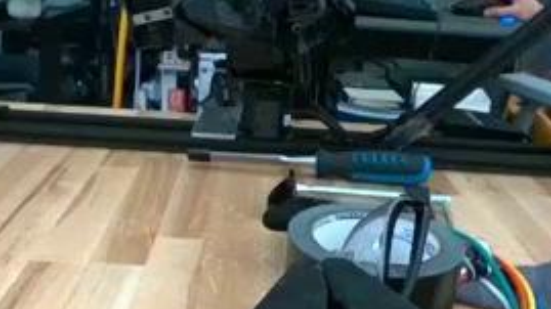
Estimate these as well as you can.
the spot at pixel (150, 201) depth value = 0.618 m
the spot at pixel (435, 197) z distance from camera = 0.653 m
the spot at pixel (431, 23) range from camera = 1.107 m
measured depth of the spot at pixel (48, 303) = 0.437 m
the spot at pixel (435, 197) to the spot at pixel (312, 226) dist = 0.274 m
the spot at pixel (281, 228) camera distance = 0.568 m
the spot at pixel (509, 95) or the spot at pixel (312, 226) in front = the spot at pixel (312, 226)
